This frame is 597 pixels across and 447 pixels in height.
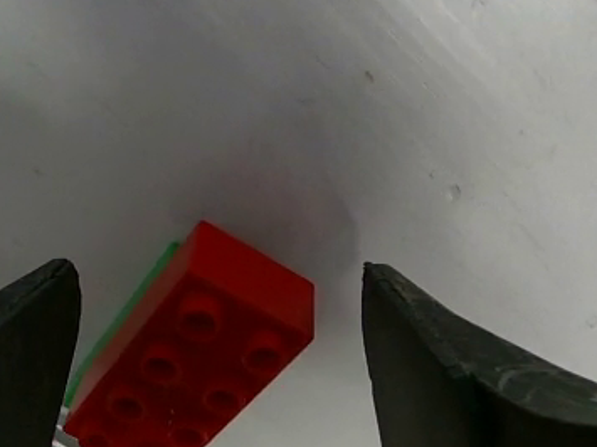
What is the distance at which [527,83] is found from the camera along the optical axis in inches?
5.44

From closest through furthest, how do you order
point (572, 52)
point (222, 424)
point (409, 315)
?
point (409, 315) < point (572, 52) < point (222, 424)

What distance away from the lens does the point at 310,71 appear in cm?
13.7

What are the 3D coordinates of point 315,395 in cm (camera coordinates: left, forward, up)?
(-0.4, 19.2, -4.9)

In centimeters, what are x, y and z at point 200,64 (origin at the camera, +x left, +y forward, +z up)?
(2.1, 13.6, 3.3)

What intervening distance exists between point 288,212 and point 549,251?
6.2 centimetres

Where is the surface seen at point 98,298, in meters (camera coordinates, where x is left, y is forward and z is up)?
(0.053, 0.173, -0.020)

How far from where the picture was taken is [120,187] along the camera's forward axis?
154 millimetres

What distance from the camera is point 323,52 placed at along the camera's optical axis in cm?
13.5

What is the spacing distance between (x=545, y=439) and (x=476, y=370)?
27mm

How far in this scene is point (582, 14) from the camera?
0.427 ft

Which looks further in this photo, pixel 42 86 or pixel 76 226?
pixel 76 226

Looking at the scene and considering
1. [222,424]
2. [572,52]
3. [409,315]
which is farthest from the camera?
[222,424]

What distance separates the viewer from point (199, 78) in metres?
0.138

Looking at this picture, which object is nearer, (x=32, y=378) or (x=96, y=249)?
(x=32, y=378)

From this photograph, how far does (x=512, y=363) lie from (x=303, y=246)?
0.078m

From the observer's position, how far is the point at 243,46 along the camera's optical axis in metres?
0.134

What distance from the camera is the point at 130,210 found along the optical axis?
15.7cm

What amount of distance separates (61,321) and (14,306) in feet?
0.082

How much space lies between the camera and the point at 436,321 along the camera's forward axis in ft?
0.352

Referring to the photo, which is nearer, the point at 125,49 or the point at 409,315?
the point at 409,315

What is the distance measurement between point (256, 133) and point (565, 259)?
0.080 metres

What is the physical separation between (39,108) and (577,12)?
0.371ft
